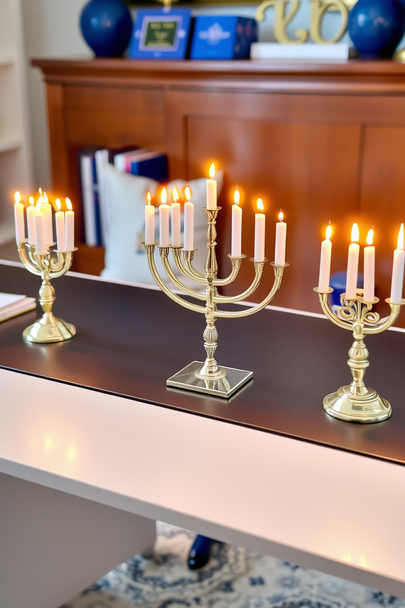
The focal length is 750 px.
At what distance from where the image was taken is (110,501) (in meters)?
1.05

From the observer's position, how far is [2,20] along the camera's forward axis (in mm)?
3168

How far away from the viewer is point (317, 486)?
1033mm

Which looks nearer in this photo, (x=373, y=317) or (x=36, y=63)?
(x=373, y=317)

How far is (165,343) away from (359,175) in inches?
45.8

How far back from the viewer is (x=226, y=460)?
110 cm

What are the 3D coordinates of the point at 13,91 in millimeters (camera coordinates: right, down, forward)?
(-831, -934, 3262)

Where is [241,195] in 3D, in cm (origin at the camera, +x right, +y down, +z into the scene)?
(14, -37, 255)

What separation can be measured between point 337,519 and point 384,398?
1.10 ft

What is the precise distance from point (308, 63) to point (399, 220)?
0.57 meters

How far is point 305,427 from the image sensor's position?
117cm

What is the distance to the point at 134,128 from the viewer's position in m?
2.82

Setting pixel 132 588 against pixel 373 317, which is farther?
pixel 132 588

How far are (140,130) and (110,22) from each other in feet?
1.42

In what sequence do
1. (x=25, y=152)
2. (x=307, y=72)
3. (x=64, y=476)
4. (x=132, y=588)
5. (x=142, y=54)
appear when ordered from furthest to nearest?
(x=25, y=152)
(x=142, y=54)
(x=307, y=72)
(x=132, y=588)
(x=64, y=476)

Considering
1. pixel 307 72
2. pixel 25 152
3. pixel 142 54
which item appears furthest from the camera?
pixel 25 152

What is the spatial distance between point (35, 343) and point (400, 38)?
5.23 ft

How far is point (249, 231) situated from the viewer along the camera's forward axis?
2607 mm

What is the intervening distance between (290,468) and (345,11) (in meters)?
1.87

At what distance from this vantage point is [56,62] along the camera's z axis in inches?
112

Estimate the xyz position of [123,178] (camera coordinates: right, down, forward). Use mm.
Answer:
(-277, -437, 2602)

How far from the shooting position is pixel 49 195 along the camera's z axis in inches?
131

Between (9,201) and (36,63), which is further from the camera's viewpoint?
(9,201)
